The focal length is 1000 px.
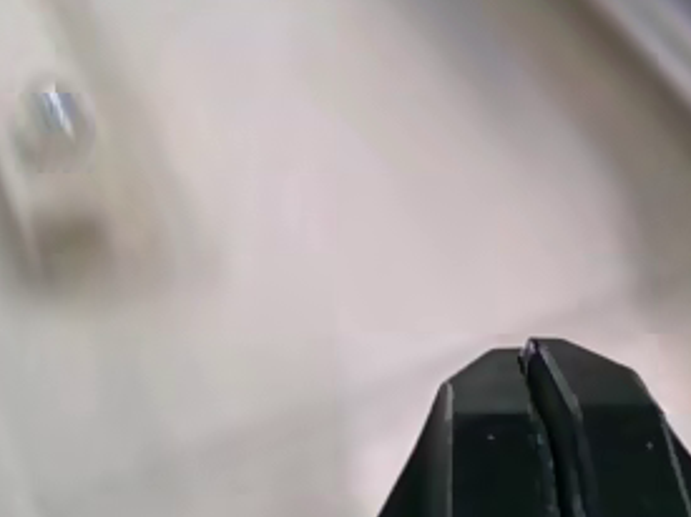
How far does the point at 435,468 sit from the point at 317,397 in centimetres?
10.4

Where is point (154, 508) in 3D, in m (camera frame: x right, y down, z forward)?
(-0.030, 0.040, 0.161)

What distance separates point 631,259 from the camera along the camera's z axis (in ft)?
0.642

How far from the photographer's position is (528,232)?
20.2cm

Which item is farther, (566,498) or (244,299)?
(244,299)

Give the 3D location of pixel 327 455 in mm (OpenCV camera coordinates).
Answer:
(-3, 33, 166)

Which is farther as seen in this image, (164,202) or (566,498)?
(164,202)

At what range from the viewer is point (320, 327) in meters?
0.184

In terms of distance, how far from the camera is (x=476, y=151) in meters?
0.218

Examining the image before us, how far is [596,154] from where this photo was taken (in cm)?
21.6

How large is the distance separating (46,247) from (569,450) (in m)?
0.143

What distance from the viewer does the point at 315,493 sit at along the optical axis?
161 millimetres

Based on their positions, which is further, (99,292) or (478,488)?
(99,292)

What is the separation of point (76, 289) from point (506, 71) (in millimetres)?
111

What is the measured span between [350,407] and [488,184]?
2.52 inches

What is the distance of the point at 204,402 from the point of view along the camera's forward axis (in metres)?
0.173

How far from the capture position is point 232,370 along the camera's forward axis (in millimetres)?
178

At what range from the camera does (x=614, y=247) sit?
19.8cm

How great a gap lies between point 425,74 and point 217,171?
58 millimetres

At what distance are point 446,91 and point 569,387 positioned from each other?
162 mm

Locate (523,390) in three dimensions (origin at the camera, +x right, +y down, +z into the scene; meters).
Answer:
(0.014, 0.011, 0.079)
